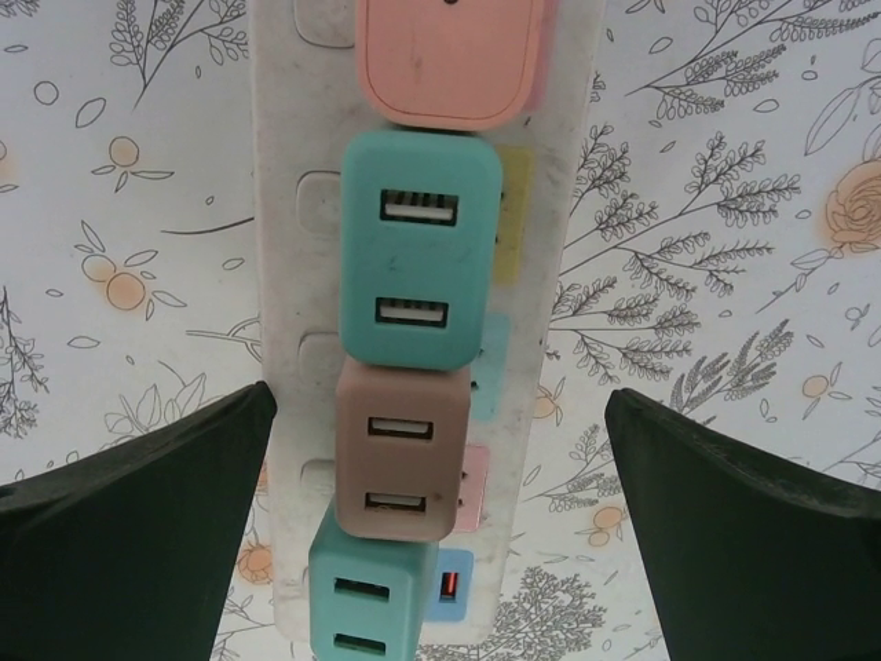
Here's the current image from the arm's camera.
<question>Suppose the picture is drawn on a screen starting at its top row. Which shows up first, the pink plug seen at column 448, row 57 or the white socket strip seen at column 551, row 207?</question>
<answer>The pink plug.</answer>
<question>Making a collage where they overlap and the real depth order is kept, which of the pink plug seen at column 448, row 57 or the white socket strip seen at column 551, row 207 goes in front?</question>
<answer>The pink plug.</answer>
